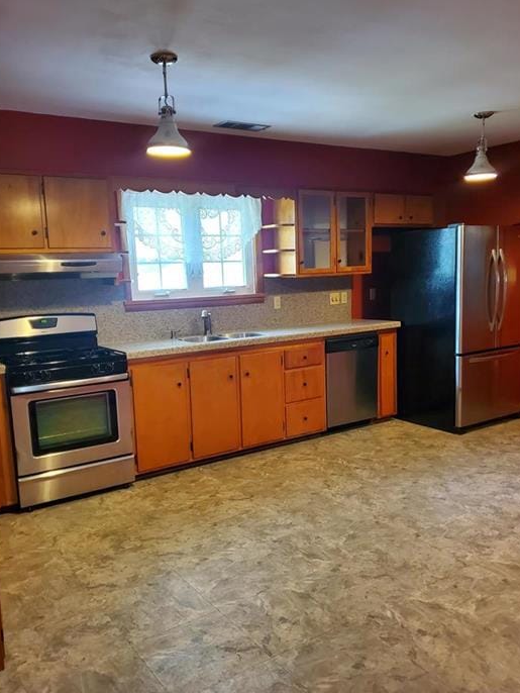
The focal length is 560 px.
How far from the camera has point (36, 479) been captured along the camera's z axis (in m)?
3.40

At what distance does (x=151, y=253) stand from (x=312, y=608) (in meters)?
2.84

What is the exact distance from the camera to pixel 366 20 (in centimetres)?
237

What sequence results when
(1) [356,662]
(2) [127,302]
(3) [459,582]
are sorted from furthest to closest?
(2) [127,302], (3) [459,582], (1) [356,662]

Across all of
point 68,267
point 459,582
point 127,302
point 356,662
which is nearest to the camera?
point 356,662

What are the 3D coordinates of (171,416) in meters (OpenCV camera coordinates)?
(-0.62, 0.49, 3.89)

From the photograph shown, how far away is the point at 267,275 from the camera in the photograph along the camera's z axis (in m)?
4.79

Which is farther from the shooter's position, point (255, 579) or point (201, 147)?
point (201, 147)

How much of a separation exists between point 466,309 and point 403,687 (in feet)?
10.8

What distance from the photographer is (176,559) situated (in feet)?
9.16

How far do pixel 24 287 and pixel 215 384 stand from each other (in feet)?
4.76

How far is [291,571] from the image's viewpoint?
8.70 feet

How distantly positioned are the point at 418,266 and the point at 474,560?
2.81m

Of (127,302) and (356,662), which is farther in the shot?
(127,302)

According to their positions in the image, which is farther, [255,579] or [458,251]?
[458,251]

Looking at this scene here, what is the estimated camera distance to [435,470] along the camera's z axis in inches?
153

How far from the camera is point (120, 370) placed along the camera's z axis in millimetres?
3613

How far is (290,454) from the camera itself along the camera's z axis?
4.32m

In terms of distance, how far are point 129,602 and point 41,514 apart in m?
1.20

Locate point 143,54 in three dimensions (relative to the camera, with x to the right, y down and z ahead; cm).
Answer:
(-54, -137, 265)

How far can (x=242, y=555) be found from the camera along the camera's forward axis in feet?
9.24

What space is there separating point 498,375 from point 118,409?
3241 millimetres

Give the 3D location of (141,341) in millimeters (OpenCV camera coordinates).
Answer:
(-884, -33, 4195)
